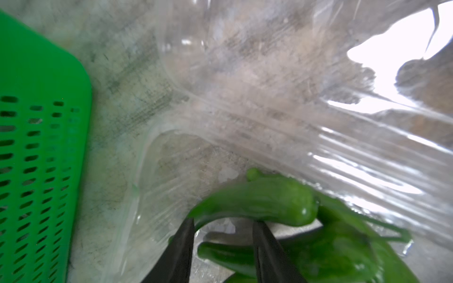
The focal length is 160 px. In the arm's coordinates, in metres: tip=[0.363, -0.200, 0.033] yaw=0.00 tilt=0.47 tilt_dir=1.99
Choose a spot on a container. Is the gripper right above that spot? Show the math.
Container: pixel (313, 86)
Going straight down, the gripper lands at: (226, 222)
Offset right in the image ≈ 0.055 m
Offset up in the image ≈ 0.080 m
Image right, in the arm's axes = (cos(yaw), sin(yaw)) = (cos(0.00), sin(0.00)) = (1.000, 0.000)
Image up, in the arm's axes = (-sin(yaw), cos(yaw)) = (0.000, 1.000)
Move = offset right × image right + offset up × image up = 0.055 × (1.000, 0.000) + 0.080 × (0.000, 1.000) = (0.055, 0.080) m
Target = tip + move = (0.363, -0.200) + (0.055, 0.080) = (0.418, -0.120) m
Length of the move = √(0.055² + 0.080²) = 0.097 m
Lined up (within 0.02 m)? 0.097 ≥ 0.02, so no
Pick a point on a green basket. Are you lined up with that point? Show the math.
Green basket: pixel (44, 81)
Going straight down, the gripper lands at: (226, 222)
Offset right in the image ≈ -0.113 m
Offset up in the image ≈ 0.084 m
Image right, in the arm's axes = (cos(yaw), sin(yaw)) = (cos(0.00), sin(0.00)) = (1.000, 0.000)
Image up, in the arm's axes = (-sin(yaw), cos(yaw)) = (0.000, 1.000)
Move = offset right × image right + offset up × image up = -0.113 × (1.000, 0.000) + 0.084 × (0.000, 1.000) = (-0.113, 0.084) m
Target = tip + move = (0.363, -0.200) + (-0.113, 0.084) = (0.250, -0.116) m
Length of the move = √((-0.113)² + 0.084²) = 0.141 m
Lined up (within 0.02 m)? 0.141 ≥ 0.02, so no
